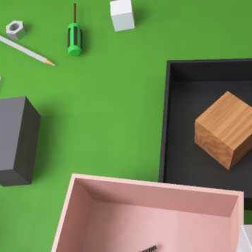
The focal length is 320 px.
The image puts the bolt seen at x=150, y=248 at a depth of 0.293 m.
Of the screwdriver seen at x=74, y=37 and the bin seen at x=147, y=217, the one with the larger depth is the screwdriver.
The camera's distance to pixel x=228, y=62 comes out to 0.351 m.
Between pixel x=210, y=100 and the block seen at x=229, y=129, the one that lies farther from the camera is pixel x=210, y=100.
